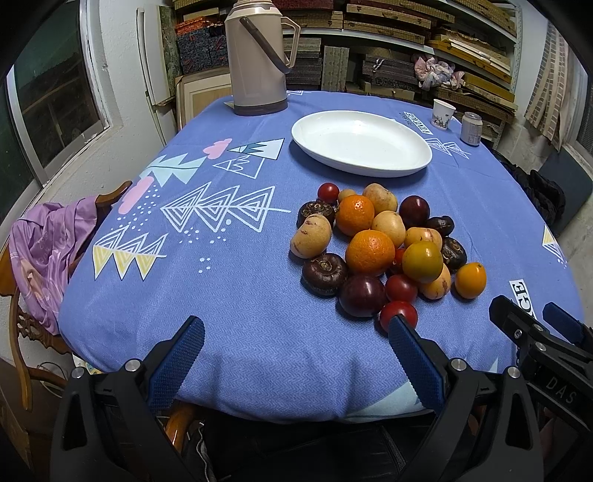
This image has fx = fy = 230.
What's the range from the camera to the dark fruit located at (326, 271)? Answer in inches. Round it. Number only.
8
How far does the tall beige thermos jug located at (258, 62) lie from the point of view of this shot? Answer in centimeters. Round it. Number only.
41
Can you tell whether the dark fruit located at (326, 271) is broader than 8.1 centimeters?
no
